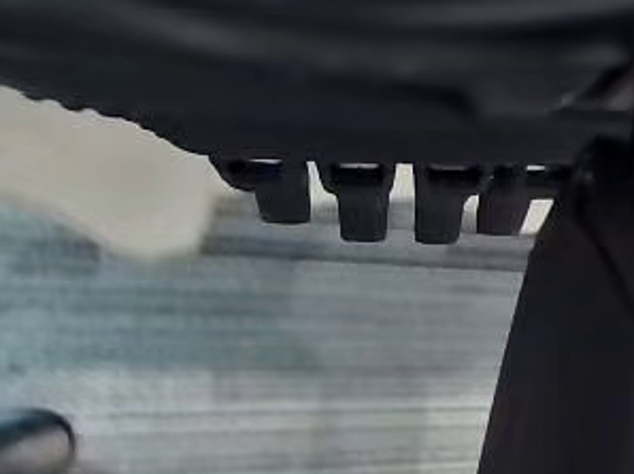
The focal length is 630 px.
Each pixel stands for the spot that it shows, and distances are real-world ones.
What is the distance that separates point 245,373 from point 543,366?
54.2 centimetres

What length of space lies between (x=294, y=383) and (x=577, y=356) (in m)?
0.55

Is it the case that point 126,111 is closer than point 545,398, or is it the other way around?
point 545,398

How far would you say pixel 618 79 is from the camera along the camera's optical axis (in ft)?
0.20

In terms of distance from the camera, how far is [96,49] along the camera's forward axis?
67 millimetres

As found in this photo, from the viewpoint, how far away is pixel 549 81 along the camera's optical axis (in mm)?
61

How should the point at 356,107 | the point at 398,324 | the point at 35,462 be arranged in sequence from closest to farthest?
the point at 356,107, the point at 35,462, the point at 398,324

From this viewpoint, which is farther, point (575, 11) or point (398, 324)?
point (398, 324)

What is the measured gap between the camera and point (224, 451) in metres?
0.57

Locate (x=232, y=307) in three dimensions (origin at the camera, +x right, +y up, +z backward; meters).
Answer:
(-0.074, -0.065, -0.591)

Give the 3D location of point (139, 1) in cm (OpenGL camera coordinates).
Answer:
(-1.5, 2.0, -5.9)

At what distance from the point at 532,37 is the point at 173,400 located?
0.56 meters

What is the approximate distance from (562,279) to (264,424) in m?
0.55

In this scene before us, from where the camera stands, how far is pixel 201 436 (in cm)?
56.7

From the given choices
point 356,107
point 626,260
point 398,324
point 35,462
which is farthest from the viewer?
point 398,324

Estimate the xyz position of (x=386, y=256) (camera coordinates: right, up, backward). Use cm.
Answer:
(6.8, -1.9, -61.8)

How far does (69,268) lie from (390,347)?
29.0 cm

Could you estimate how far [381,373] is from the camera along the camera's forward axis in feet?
1.96

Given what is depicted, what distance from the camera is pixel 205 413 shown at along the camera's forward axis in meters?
0.57

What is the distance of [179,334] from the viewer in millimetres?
581

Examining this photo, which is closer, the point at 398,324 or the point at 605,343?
the point at 605,343

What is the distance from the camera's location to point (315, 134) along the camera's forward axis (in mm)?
82
